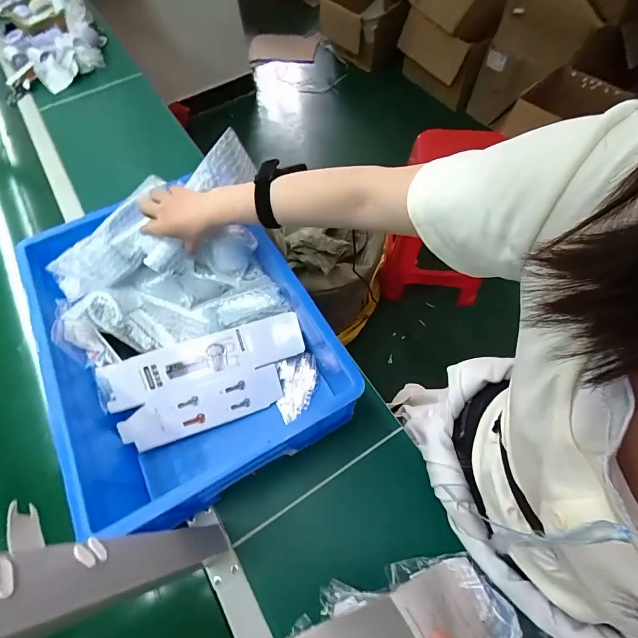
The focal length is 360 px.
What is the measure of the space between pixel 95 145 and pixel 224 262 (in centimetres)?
146.6

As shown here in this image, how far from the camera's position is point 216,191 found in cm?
46.6

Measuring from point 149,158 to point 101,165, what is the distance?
226mm

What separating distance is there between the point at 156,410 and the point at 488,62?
6.266 ft

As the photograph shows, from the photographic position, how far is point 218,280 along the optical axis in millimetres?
585

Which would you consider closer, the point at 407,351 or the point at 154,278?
the point at 154,278

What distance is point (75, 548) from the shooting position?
0.764 ft

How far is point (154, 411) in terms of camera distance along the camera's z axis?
52.8 cm

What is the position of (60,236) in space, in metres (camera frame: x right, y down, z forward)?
(-0.407, -0.129, 0.570)

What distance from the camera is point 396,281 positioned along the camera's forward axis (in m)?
1.40

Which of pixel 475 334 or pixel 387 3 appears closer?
pixel 475 334

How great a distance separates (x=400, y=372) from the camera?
4.611 feet

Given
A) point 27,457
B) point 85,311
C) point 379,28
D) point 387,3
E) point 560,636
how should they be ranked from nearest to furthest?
point 560,636, point 85,311, point 27,457, point 379,28, point 387,3

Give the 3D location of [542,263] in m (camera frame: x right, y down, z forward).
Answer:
(0.119, -0.030, 0.194)

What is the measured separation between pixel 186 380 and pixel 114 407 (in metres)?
0.10

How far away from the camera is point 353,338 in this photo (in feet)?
4.60

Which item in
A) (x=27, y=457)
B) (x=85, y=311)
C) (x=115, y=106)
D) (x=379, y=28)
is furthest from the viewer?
(x=379, y=28)

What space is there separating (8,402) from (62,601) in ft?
2.95

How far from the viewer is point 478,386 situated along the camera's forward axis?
49.8 centimetres

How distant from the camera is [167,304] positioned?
55.1cm

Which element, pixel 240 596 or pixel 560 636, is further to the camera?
pixel 240 596

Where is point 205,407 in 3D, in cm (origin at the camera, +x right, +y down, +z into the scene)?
(-17.2, 13.5, 55.2)

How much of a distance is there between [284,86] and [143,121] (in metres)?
1.03
